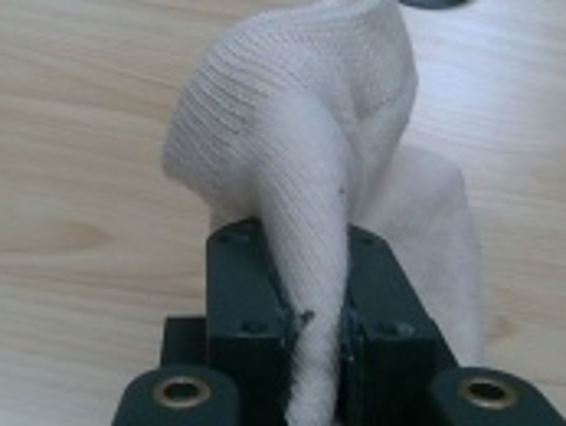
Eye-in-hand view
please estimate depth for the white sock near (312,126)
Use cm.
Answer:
10.5
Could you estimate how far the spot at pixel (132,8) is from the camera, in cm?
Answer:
27.5
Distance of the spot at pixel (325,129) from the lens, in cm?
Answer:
10.6
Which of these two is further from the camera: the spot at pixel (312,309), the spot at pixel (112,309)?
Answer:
spot at pixel (112,309)
